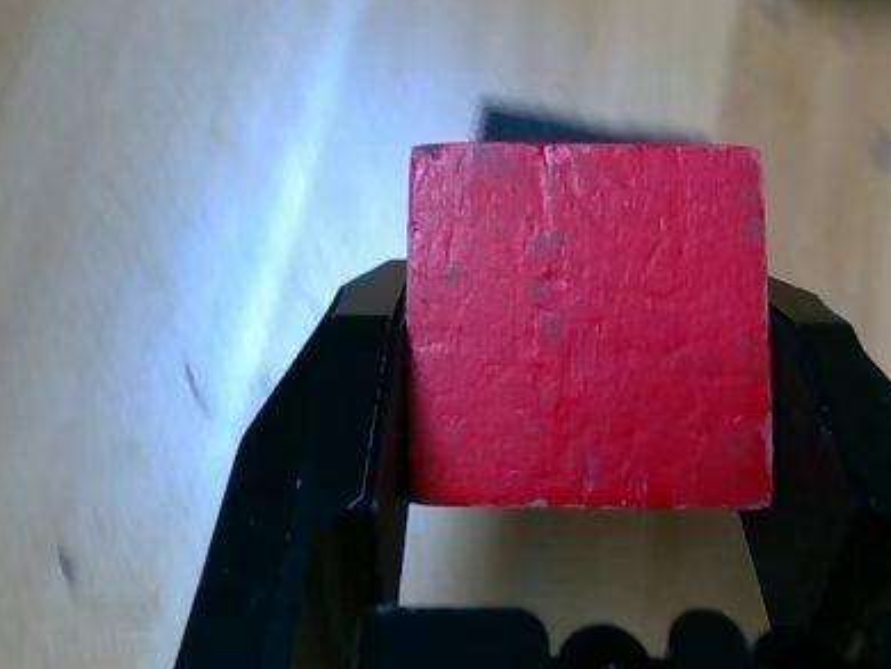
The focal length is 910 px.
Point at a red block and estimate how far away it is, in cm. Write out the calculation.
Location: (590, 327)
Opposite edges: (588, 144), (588, 508)
Size in the image = 508 − 144 = 364 px
Physical size ≈ 4.2 cm
Distance = focal length × physical size ÷ size in the image = 910 × 4.2 ÷ 364 = 10.5 cm
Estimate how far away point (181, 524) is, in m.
0.169
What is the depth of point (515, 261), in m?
0.106
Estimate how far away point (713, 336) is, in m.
0.104
